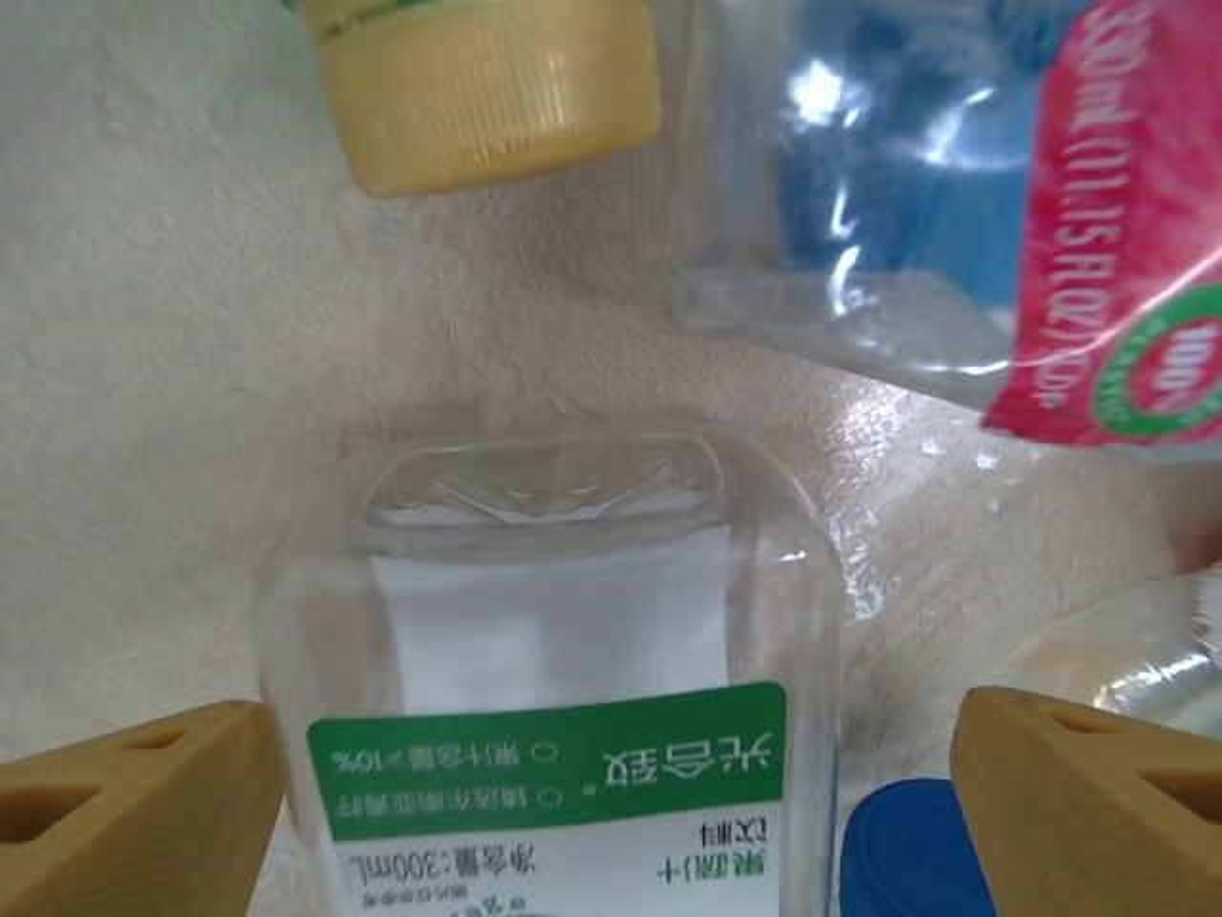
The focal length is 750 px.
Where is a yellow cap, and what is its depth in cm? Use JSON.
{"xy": [487, 86], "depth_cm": 5.8}
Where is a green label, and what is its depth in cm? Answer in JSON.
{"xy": [556, 726], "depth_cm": 8.0}
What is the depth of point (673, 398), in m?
0.11
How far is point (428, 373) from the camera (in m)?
0.11
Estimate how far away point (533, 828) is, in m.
0.08
